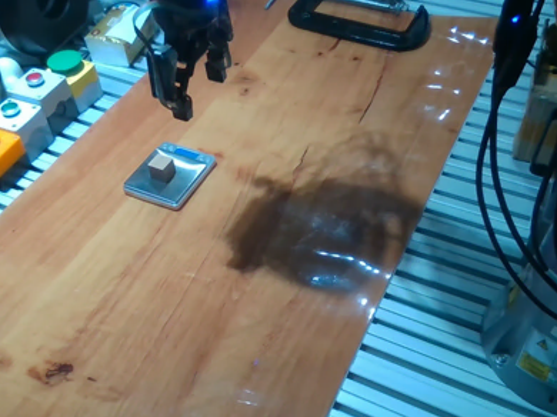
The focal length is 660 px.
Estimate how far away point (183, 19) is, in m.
0.720
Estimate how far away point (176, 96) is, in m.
0.767
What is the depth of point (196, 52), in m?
0.763
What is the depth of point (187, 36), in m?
0.752
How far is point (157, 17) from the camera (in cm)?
73.4
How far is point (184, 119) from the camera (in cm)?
81.3
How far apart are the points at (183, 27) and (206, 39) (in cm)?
5.8
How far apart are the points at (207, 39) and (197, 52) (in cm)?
2.6
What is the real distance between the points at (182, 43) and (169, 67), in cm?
3.5
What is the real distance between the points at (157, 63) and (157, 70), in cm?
1.1
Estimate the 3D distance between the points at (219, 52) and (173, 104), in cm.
9.6
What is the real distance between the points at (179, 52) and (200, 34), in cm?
4.4
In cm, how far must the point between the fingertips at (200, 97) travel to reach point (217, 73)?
4.4
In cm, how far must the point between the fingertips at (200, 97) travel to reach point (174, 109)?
5.8
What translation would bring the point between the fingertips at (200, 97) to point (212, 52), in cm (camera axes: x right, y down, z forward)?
1.5, -5.8, -0.4
